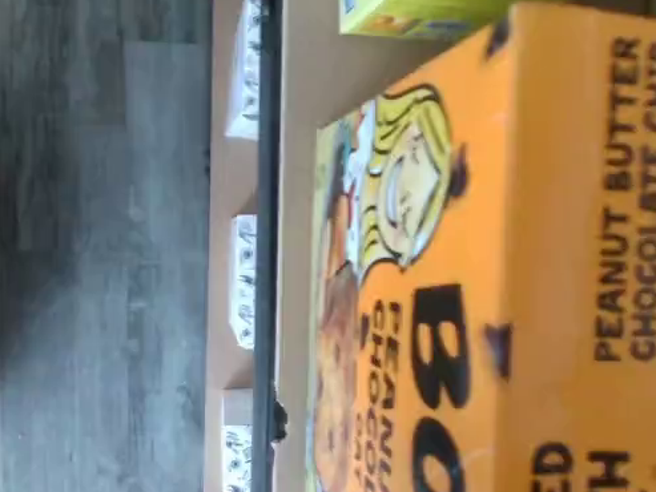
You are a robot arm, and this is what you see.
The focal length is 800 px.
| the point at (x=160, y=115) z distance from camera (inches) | 38 |
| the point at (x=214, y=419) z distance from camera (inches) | 35 |
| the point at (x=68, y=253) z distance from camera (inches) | 37 |
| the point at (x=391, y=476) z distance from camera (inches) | 6 |
